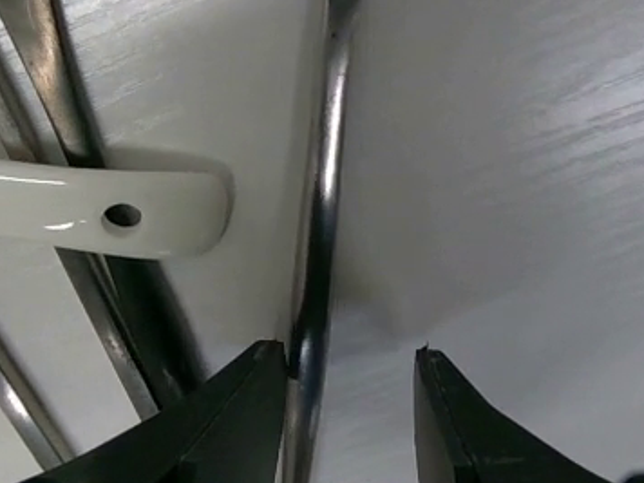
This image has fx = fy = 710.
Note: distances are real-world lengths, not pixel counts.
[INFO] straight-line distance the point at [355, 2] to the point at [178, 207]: 0.049m
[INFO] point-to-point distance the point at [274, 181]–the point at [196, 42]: 0.029m
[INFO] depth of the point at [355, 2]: 0.125m
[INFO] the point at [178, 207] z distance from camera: 0.135m
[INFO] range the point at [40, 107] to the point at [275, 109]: 0.041m
